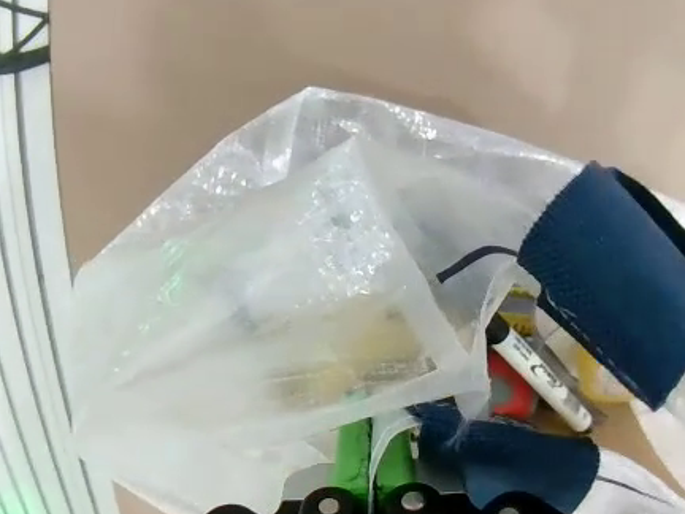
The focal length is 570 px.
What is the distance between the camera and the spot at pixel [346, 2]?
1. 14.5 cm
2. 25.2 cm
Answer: 2. 25.2 cm
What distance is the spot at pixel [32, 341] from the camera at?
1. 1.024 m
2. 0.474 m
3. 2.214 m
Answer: 2. 0.474 m
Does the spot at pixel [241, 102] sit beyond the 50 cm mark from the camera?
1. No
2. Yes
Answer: 1. No
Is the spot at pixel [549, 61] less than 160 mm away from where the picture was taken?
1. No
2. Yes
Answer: 1. No
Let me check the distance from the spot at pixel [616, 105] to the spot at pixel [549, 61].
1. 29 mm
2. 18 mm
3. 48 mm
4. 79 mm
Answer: 3. 48 mm
